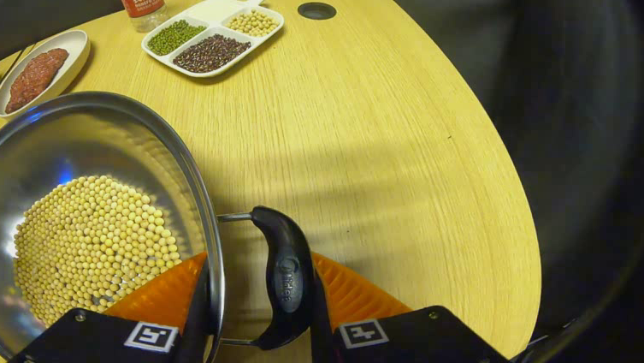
From the camera's viewpoint, is the pot at 79,133 closer in than the spot at pixel 309,108?
yes
Which one is more distant from the lens: the spot at pixel 462,179 or the spot at pixel 316,294?
the spot at pixel 462,179
Compared with the spot at pixel 455,18, is the spot at pixel 426,44 farther from the camera?
no
How far off is the spot at pixel 139,318 from whoever took this picture?
~69 millimetres
what is distance of the spot at pixel 441,95 to the camera
~255 millimetres
how far is it the pot at 79,133 to the spot at pixel 441,95
~339 millimetres
